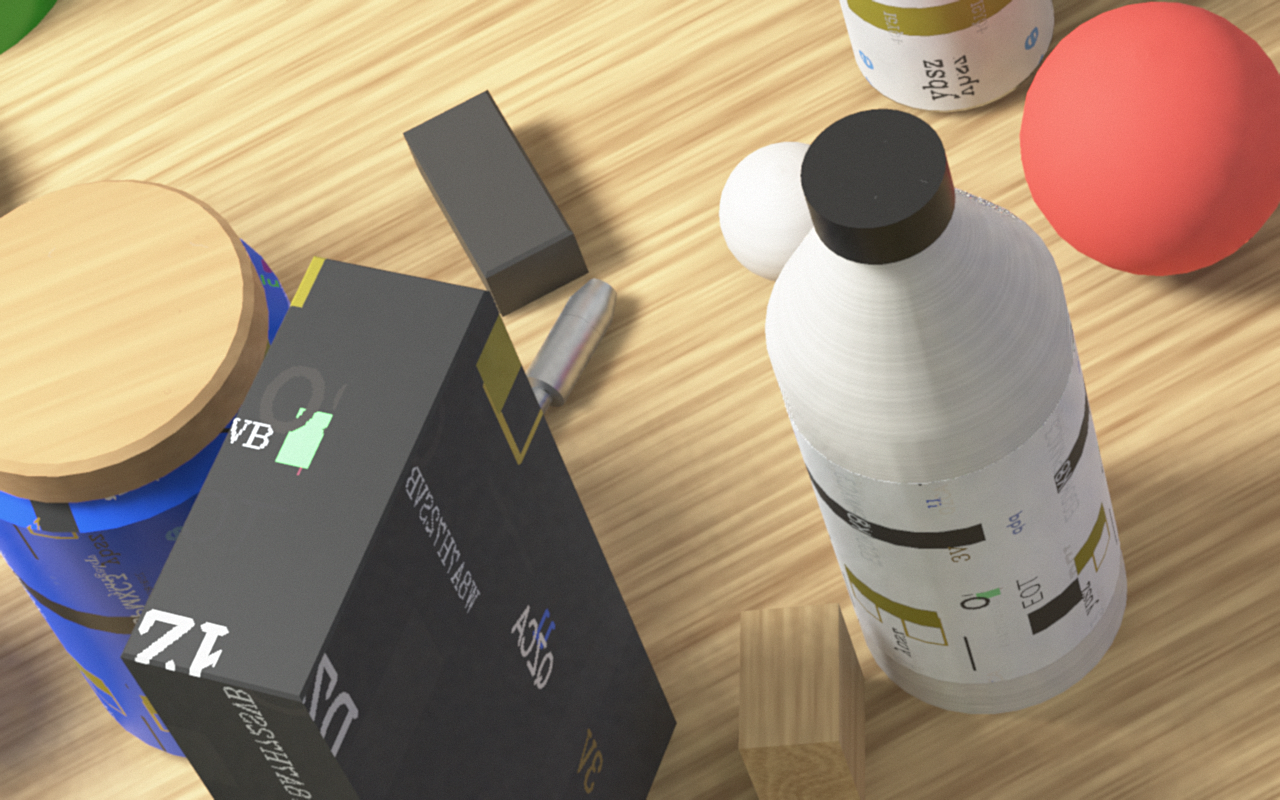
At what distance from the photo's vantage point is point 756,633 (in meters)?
0.900

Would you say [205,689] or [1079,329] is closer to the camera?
[205,689]

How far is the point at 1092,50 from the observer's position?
936mm

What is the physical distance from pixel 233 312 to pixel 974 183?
22.9 cm

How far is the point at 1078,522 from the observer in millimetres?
872

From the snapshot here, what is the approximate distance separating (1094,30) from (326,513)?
271mm

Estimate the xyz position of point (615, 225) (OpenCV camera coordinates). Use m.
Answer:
(-0.006, -0.045, 1.019)

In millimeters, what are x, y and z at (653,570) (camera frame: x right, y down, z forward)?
(3, 42, 959)

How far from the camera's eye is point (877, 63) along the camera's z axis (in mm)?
1006

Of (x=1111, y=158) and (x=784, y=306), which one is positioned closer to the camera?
(x=784, y=306)

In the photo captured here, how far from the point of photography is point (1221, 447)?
943mm

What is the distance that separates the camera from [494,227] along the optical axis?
39.45 inches

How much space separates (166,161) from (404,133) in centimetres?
7.7

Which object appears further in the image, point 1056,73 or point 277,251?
point 277,251

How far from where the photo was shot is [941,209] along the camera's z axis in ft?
2.598

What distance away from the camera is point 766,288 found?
0.998m

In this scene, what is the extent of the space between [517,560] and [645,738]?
105mm

